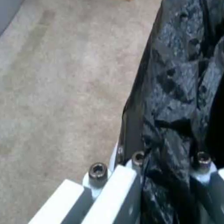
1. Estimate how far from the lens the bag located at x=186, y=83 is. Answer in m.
Roughly 0.103 meters.
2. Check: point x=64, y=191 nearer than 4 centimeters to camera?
No.
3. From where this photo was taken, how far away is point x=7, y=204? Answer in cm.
Somewhere near 44.2 centimeters.
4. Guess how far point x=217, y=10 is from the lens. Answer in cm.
It's 11.8 centimeters away.
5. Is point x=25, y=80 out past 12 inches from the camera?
Yes.
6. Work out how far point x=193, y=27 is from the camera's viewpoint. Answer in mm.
Estimated at 112 millimeters.
